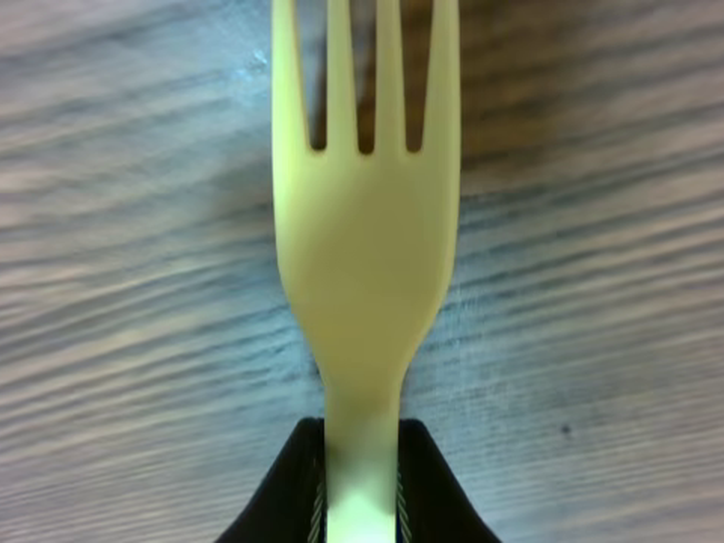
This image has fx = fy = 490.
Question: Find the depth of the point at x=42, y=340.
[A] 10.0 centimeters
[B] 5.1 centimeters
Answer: A

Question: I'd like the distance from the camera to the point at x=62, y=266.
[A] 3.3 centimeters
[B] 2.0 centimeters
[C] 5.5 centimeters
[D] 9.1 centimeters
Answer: D

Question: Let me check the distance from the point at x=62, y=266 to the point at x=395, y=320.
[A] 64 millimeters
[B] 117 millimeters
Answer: A

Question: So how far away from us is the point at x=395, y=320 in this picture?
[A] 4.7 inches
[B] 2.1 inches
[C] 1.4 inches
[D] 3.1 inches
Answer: D

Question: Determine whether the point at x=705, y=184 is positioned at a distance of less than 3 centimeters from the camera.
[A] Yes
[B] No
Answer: B

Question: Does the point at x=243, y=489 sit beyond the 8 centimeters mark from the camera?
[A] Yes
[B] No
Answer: A

